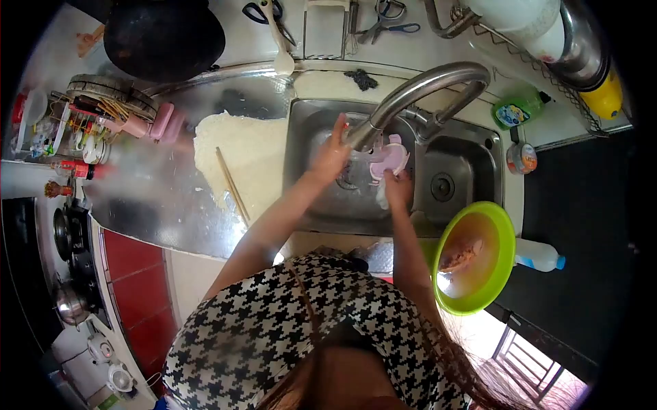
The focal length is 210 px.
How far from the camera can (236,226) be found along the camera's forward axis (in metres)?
0.558

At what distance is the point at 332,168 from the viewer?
43.0 centimetres

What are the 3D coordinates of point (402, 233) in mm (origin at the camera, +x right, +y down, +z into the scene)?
(177, 72, 433)

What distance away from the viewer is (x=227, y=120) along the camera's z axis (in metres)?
0.558

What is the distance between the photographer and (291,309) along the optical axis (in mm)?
224

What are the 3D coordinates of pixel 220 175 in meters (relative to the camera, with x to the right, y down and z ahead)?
(-0.290, -0.073, 0.558)

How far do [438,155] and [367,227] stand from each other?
1.456 feet

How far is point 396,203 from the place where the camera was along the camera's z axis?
1.520 feet

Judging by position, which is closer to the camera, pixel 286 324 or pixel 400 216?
pixel 286 324

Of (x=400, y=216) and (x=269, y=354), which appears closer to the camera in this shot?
(x=269, y=354)

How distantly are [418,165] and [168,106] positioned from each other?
0.858 m

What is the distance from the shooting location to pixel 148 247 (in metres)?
1.093

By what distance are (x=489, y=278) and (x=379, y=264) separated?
0.370 meters

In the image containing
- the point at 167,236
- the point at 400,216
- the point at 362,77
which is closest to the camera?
the point at 400,216

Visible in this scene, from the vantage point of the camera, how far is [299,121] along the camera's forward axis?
56.9cm

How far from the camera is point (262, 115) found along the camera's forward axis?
55.4cm

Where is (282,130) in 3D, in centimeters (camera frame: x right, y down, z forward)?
(-10.5, -19.2, 55.4)

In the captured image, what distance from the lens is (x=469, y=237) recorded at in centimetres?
47.7

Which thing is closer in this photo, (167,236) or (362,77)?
(362,77)

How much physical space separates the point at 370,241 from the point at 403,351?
36.9cm

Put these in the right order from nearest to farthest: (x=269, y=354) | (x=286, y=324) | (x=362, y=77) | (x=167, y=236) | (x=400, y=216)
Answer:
1. (x=269, y=354)
2. (x=286, y=324)
3. (x=400, y=216)
4. (x=362, y=77)
5. (x=167, y=236)

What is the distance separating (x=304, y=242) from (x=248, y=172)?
243mm

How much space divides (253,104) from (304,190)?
35.2 cm
